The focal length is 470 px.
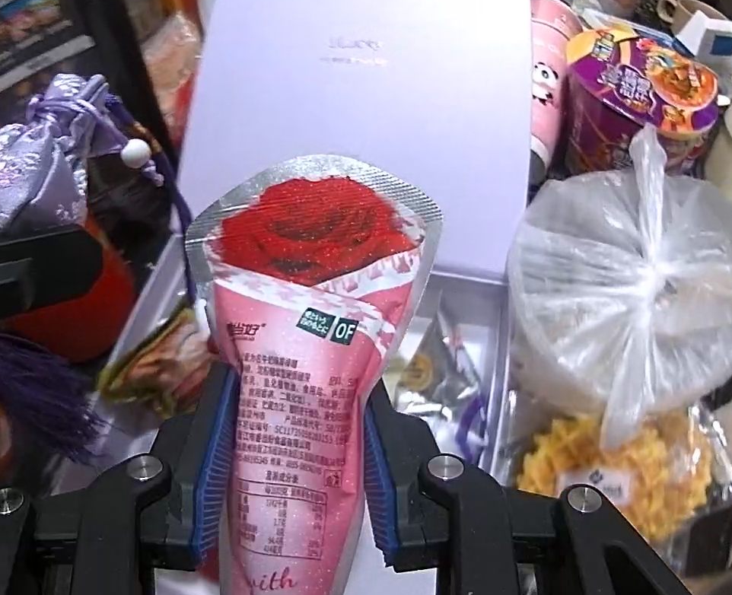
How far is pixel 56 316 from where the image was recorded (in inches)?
10.28

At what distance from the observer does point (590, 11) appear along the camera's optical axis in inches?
17.54

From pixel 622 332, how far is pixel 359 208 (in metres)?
0.155

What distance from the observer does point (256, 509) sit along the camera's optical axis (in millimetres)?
97

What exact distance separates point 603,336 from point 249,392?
0.171 metres

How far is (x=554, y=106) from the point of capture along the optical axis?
333 millimetres

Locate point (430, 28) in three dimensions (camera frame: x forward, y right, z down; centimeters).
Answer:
(25.5, 4.5, -16.3)

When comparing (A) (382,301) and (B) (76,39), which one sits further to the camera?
(B) (76,39)

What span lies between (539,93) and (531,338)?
0.216 m

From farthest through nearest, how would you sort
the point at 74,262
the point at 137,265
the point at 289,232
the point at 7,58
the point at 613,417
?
1. the point at 137,265
2. the point at 7,58
3. the point at 613,417
4. the point at 289,232
5. the point at 74,262

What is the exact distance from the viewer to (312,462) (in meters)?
0.100

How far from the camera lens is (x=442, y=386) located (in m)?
0.244

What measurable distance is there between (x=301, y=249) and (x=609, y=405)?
16.0cm

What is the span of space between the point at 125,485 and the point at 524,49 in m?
0.288

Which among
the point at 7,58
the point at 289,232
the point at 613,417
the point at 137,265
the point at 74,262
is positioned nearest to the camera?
the point at 74,262

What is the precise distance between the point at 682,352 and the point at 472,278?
12.6cm

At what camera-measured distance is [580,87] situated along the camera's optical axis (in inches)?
11.49

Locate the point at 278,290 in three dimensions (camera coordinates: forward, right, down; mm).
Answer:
(116, -22, -2)

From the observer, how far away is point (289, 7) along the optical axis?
0.269m

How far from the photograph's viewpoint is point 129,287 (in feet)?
1.066

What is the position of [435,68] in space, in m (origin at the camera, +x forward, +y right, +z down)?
(0.256, 0.046, -0.135)

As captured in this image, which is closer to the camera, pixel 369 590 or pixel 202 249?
pixel 202 249
